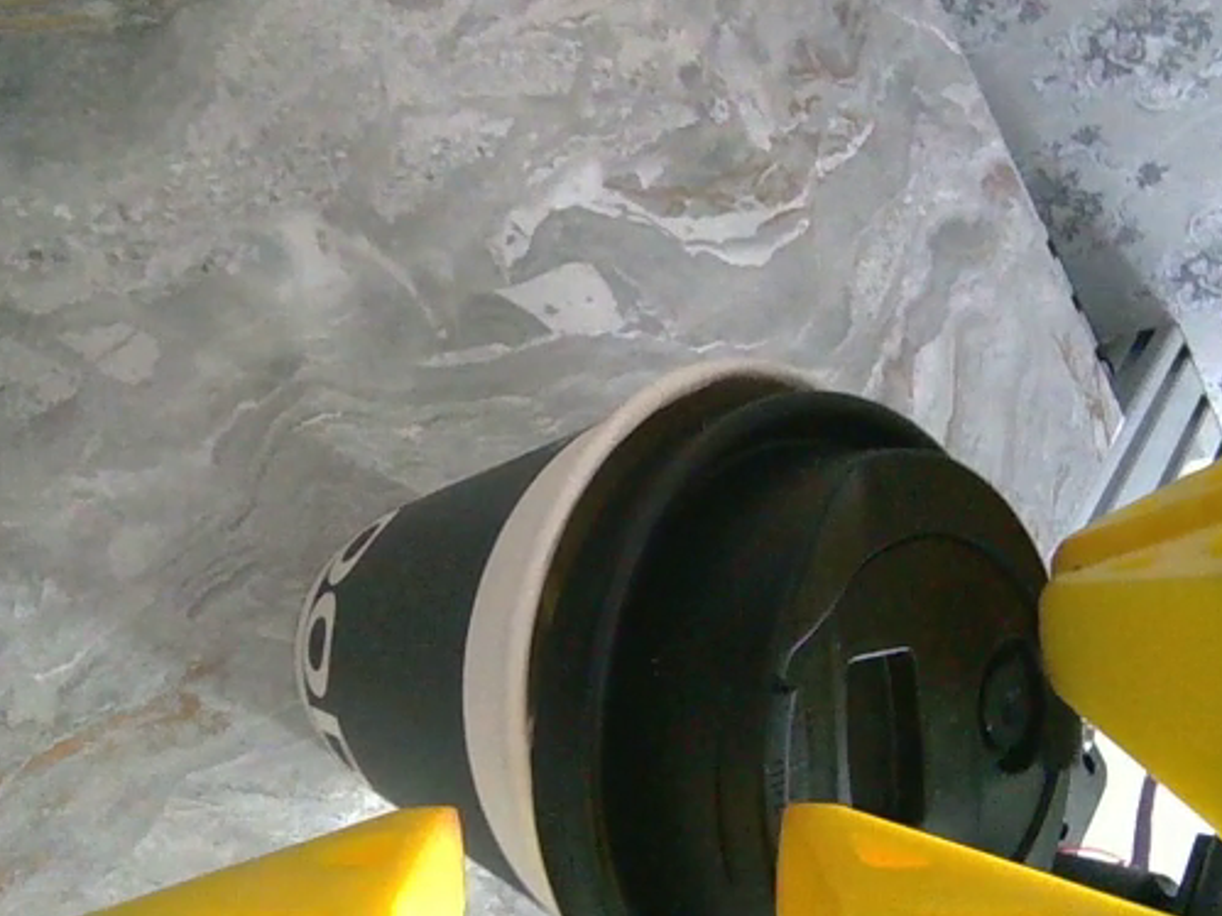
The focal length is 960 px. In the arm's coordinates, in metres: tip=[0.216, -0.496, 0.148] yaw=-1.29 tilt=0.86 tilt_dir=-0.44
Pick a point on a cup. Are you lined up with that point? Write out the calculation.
Cup: pixel (544, 696)
Where the gripper would land, going straight down: (545, 842)
Gap right in the picture ≈ 0.000 m
Gap up in the picture ≈ 0.016 m
Picture right, in the arm's axes = (cos(yaw), sin(yaw)) = (cos(-1.29), sin(-1.29)) = (0.277, -0.961)
Picture up, in the arm's axes = (-sin(yaw), cos(yaw)) = (0.961, 0.277)
Move = gap right × picture right + gap up × picture up = 0.000 × (0.277, -0.961) + 0.016 × (0.961, 0.277) = (0.015, 0.004) m
New position = tip + move = (0.216, -0.496) + (0.015, 0.004) = (0.231, -0.492) m
Length of the move = √(0.015² + 0.004²) = 0.016 m
Lined up (within 0.02 m)? 0.016 < 0.02, so yes
